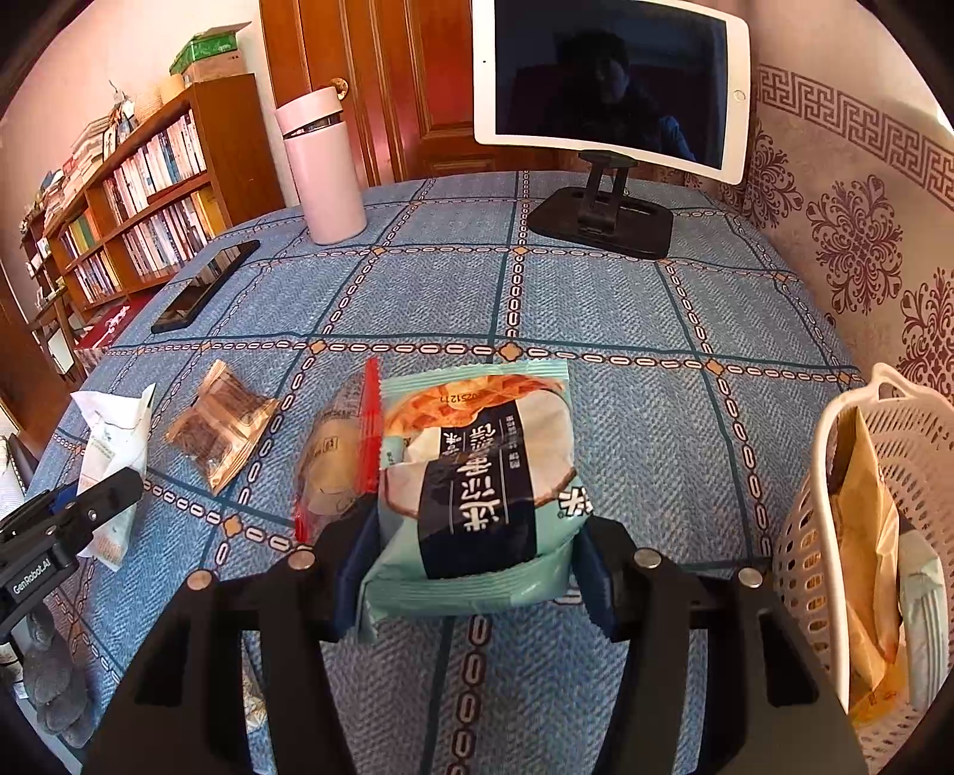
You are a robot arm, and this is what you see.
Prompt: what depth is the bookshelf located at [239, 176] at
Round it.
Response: 69 centimetres.

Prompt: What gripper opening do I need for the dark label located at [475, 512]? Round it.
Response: 3 centimetres.

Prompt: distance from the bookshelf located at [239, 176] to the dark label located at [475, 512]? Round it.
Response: 105 centimetres.

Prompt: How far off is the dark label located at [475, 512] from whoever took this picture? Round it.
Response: 8 centimetres.

